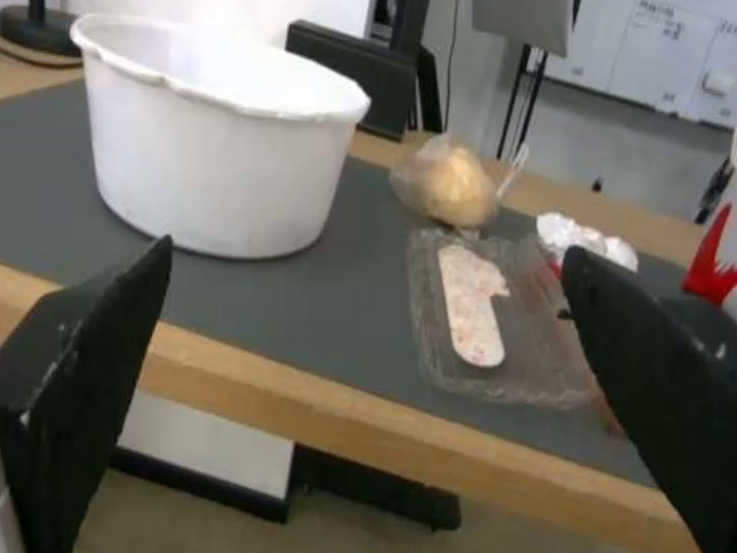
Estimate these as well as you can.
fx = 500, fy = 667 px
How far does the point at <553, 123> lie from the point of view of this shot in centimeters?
318.9
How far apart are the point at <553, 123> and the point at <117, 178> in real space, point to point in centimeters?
324.0
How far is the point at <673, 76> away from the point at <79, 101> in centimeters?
328.5
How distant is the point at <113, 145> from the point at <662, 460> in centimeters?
30.8
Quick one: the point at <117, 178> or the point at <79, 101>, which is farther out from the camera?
point at <79, 101>
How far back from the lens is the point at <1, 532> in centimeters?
6.1
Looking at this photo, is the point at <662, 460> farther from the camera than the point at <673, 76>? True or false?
False
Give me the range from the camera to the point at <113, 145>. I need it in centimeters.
29.8
